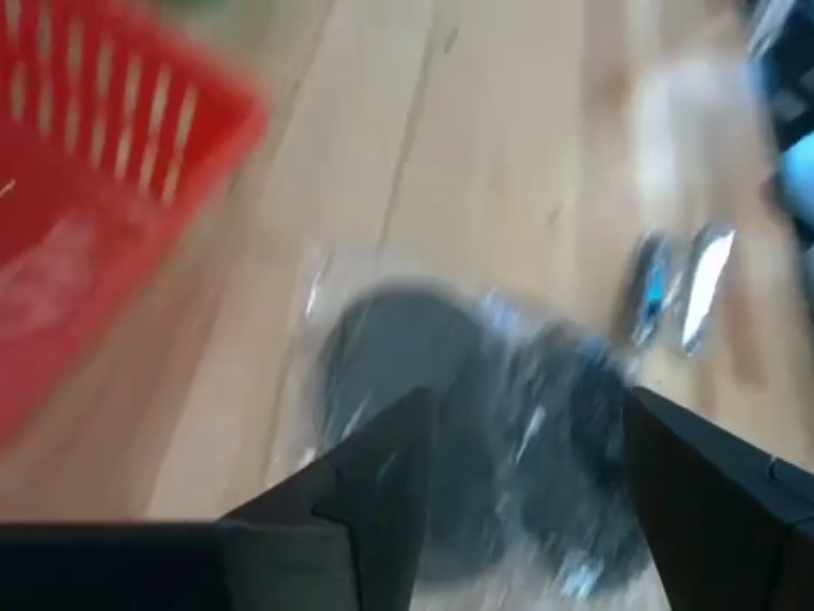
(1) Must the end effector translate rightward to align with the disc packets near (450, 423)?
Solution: no
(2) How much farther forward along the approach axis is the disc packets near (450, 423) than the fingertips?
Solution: approx. 68 mm
